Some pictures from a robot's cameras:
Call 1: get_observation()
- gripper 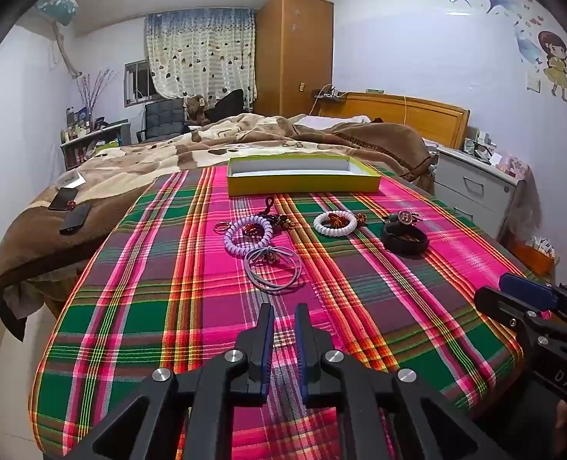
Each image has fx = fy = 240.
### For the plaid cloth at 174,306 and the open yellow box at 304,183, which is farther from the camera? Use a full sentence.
Seen from the camera, of the plaid cloth at 174,306 and the open yellow box at 304,183 the further one is the open yellow box.

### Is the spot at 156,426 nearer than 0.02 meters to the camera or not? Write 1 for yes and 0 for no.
0

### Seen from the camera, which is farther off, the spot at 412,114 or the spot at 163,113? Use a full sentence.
Between the spot at 412,114 and the spot at 163,113, the more distant from the lens is the spot at 163,113.

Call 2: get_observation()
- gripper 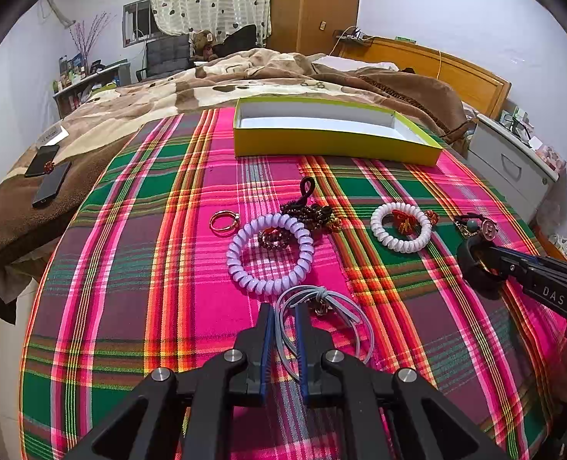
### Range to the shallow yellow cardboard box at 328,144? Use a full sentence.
Along the camera's viewing axis, the shallow yellow cardboard box at 328,144 is 0.253 meters out.

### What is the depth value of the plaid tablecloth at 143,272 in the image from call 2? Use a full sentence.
In camera coordinates, the plaid tablecloth at 143,272 in the image from call 2 has a depth of 0.138 meters.

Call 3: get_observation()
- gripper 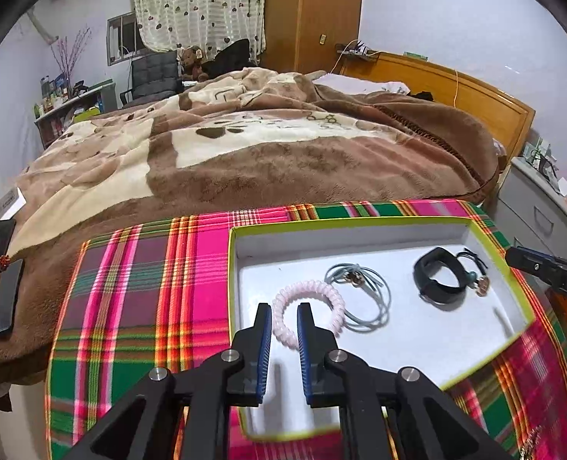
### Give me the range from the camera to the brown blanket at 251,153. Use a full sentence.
The estimated depth of the brown blanket at 251,153 from the camera is 0.489 meters.

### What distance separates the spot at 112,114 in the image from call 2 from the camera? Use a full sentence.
From where the picture was taken, the spot at 112,114 in the image from call 2 is about 0.561 meters away.

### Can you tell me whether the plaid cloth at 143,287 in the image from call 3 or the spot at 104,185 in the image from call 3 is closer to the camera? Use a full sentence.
When the plaid cloth at 143,287 in the image from call 3 and the spot at 104,185 in the image from call 3 are compared by distance to the camera, the closer is the plaid cloth at 143,287 in the image from call 3.

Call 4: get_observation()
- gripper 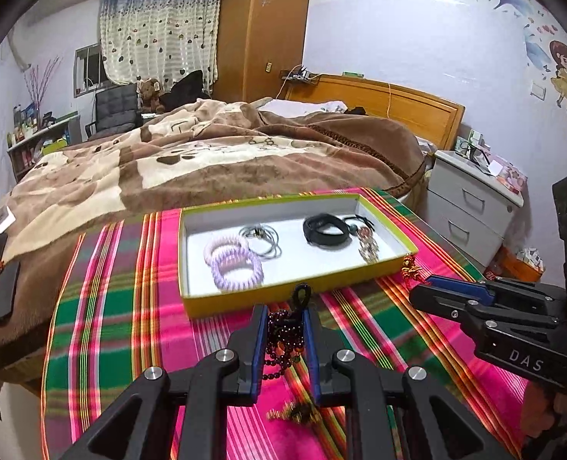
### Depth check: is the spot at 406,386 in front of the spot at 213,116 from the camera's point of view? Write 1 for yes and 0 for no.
1

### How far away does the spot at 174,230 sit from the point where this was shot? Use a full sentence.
The photo places the spot at 174,230 at a depth of 0.312 meters.

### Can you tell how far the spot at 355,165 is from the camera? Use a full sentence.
Relative to the camera, the spot at 355,165 sits at a depth of 0.803 meters.

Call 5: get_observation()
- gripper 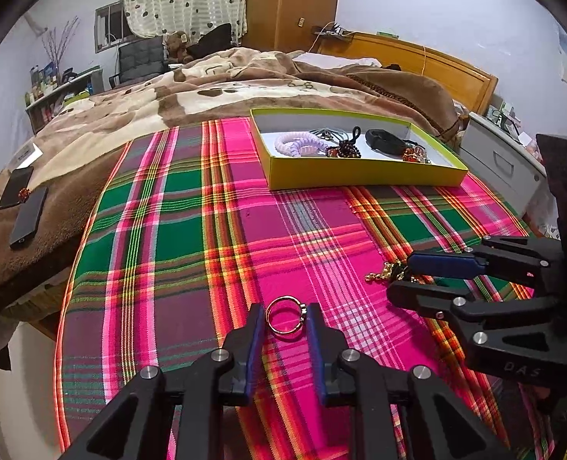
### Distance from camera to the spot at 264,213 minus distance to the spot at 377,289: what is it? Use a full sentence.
Along the optical axis, the spot at 264,213 is offset behind the spot at 377,289 by 0.043 meters.

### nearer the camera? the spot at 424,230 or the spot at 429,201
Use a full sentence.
The spot at 424,230 and the spot at 429,201 differ in depth, and the closer of them is the spot at 424,230.

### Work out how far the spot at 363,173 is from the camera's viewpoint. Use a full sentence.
Measured from the camera, the spot at 363,173 is 0.221 meters away.

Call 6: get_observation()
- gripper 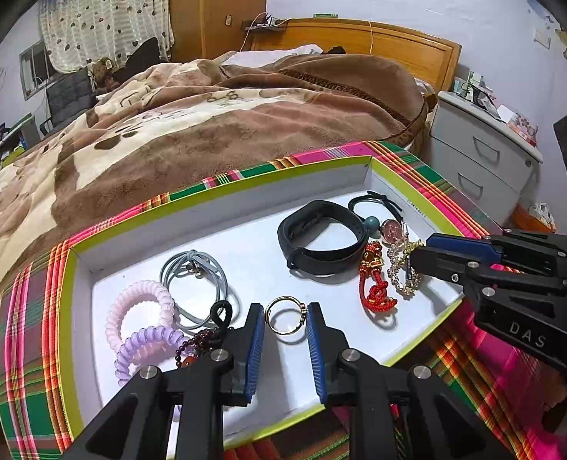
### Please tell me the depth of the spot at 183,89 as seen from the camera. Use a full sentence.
Judging by eye, the spot at 183,89 is 0.705 meters from the camera.

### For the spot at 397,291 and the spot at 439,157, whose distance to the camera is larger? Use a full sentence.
In terms of distance to the camera, between the spot at 397,291 and the spot at 439,157 the larger belongs to the spot at 439,157.

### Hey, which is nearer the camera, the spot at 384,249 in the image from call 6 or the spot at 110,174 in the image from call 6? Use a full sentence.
Between the spot at 384,249 in the image from call 6 and the spot at 110,174 in the image from call 6, the lens is nearest to the spot at 384,249 in the image from call 6.

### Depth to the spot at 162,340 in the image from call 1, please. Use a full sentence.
The spot at 162,340 in the image from call 1 has a depth from the camera of 0.143 meters.

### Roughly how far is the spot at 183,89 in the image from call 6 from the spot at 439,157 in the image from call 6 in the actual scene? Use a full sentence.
The estimated distance from the spot at 439,157 in the image from call 6 to the spot at 183,89 in the image from call 6 is 0.937 meters.

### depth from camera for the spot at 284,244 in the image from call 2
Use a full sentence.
The camera is separated from the spot at 284,244 in the image from call 2 by 0.163 meters.

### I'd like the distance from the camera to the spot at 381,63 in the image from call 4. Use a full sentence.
The camera sees the spot at 381,63 in the image from call 4 at a depth of 1.184 meters.

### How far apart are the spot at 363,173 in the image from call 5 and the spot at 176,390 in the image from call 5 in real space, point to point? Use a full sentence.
The spot at 363,173 in the image from call 5 and the spot at 176,390 in the image from call 5 are 0.226 meters apart.

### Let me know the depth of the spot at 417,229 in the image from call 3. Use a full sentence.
The camera is separated from the spot at 417,229 in the image from call 3 by 0.219 meters.

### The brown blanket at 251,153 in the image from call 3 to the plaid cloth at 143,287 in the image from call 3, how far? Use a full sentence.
The brown blanket at 251,153 in the image from call 3 and the plaid cloth at 143,287 in the image from call 3 are 0.383 meters apart.

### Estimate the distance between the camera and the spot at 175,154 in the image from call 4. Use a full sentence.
The z-distance from the camera to the spot at 175,154 in the image from call 4 is 0.726 meters.

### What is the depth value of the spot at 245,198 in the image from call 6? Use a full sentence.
The spot at 245,198 in the image from call 6 lies at roughly 0.182 meters from the camera.

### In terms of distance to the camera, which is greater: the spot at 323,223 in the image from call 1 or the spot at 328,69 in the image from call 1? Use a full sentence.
Of the spot at 323,223 in the image from call 1 and the spot at 328,69 in the image from call 1, the more distant from the viewpoint is the spot at 328,69 in the image from call 1.

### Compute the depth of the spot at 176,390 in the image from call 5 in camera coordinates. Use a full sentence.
The photo places the spot at 176,390 in the image from call 5 at a depth of 0.060 meters.

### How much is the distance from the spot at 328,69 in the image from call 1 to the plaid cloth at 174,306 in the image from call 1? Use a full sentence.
A straight line from the spot at 328,69 in the image from call 1 to the plaid cloth at 174,306 in the image from call 1 would be 2.526 meters long.

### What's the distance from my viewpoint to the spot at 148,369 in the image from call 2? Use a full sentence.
The distance between the lens and the spot at 148,369 in the image from call 2 is 0.094 meters.

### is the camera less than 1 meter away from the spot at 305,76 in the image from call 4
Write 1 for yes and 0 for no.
0

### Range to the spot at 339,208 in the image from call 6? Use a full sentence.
The spot at 339,208 in the image from call 6 has a depth from the camera of 0.182 meters.

